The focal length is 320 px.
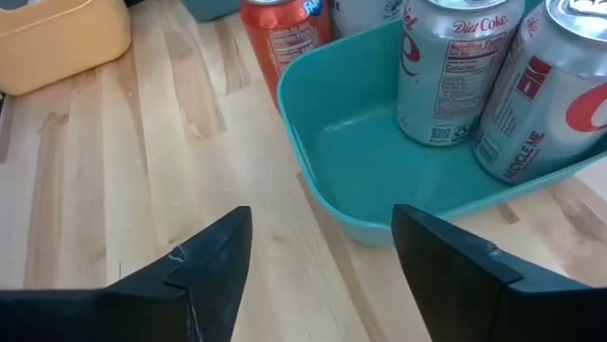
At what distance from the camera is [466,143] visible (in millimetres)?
258

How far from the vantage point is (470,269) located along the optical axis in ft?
0.221

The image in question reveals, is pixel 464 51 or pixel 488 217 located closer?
pixel 464 51

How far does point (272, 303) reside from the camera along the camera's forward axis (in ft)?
0.754

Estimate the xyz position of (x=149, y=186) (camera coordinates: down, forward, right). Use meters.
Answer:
(0.015, 0.305, -0.146)

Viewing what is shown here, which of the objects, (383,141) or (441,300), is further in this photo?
(383,141)

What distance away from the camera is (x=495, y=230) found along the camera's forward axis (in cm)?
22.6

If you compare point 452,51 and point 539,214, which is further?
point 539,214

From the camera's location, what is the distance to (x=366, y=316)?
214 mm

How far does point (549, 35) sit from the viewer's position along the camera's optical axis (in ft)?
0.502

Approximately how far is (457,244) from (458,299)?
0.012 meters

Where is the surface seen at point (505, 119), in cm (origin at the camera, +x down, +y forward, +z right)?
(-3.1, 19.8, 12.4)

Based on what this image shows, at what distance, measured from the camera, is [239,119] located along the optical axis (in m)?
0.328

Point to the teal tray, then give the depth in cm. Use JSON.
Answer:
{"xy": [351, 179], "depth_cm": 26.4}

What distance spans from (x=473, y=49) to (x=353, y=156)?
123 mm

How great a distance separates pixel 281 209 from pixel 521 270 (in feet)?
0.697

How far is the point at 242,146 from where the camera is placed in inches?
12.13
